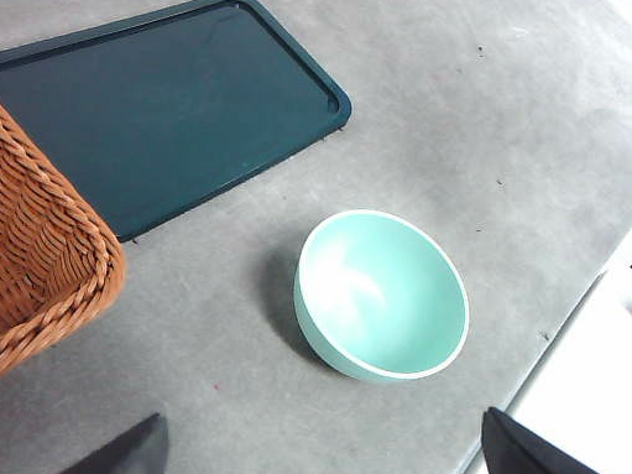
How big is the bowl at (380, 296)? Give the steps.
Real span ≈ 11.6 cm
Edges: (294, 296), (466, 296)
Span in pixels = 466 − 294 = 172 px
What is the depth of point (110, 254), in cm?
28.9
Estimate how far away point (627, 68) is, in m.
0.768
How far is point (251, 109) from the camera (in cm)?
45.9
